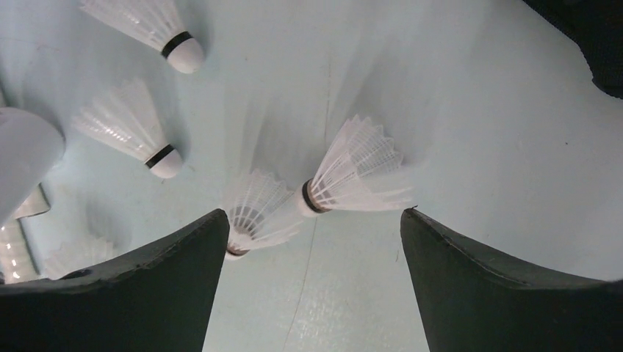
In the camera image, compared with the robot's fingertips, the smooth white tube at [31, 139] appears higher.
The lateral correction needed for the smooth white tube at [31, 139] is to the left.
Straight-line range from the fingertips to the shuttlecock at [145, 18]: 0.183 m.
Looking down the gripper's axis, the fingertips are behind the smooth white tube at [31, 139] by 0.130 m.
